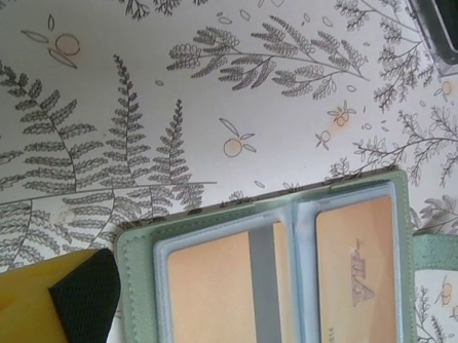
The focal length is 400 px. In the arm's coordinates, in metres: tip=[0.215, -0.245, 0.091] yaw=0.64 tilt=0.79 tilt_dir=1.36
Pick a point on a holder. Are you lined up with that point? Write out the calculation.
Holder: pixel (140, 254)
Spot straight below the gripper: (175, 215)
Gap right in the picture: about -0.013 m
Gap up in the picture: about -0.013 m
Picture right, in the arm's axes = (cos(yaw), sin(yaw)) = (cos(0.64), sin(0.64)) = (0.802, 0.597)
Picture up, in the arm's axes = (-sin(yaw), cos(yaw)) = (-0.597, 0.802)
Move = gap right * picture right + gap up * picture up = -0.013 * (0.802, 0.597) + (-0.013) * (-0.597, 0.802) = (-0.003, -0.018) m
Target = tip + move = (0.215, -0.245) + (-0.003, -0.018) = (0.212, -0.263) m
Distance to move = sqrt((-0.003)^2 + (-0.018)^2) = 0.018 m
Lined up (within 0.02 m)? 0.018 < 0.02, so yes
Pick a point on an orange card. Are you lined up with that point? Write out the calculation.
Orange card: pixel (365, 274)
Spot straight below the gripper: (175, 215)
Gap right in the picture: about 0.098 m
Gap up in the picture: about -0.041 m
Picture right, in the arm's axes = (cos(yaw), sin(yaw)) = (cos(0.64), sin(0.64)) = (0.802, 0.597)
Picture up, in the arm's axes = (-sin(yaw), cos(yaw)) = (-0.597, 0.802)
Move = gap right * picture right + gap up * picture up = 0.098 * (0.802, 0.597) + (-0.041) * (-0.597, 0.802) = (0.103, 0.026) m
Target = tip + move = (0.215, -0.245) + (0.103, 0.026) = (0.318, -0.219) m
Distance to move = sqrt(0.103^2 + 0.026^2) = 0.106 m
Lined up (within 0.02 m)? 0.106 >= 0.02, so no
